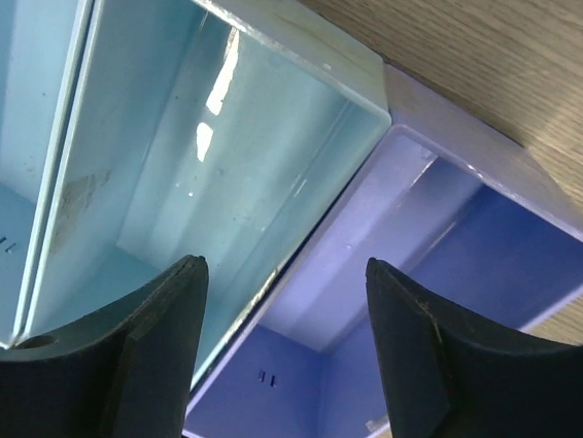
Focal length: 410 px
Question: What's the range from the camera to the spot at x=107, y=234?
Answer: roughly 20.3 cm

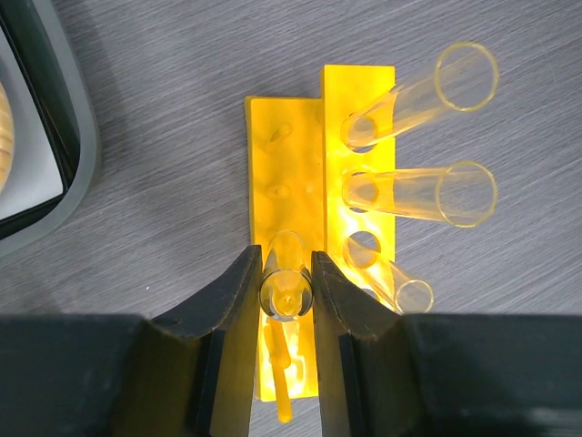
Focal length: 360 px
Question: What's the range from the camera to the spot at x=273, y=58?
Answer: roughly 26.7 cm

